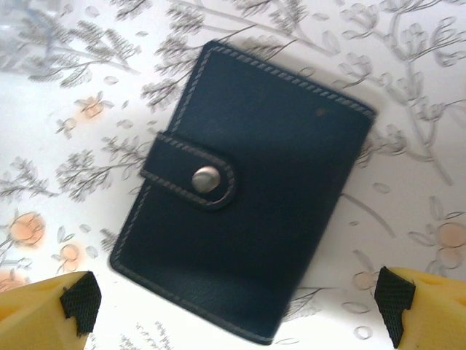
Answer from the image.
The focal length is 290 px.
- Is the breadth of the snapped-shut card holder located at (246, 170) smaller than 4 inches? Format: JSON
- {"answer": true}
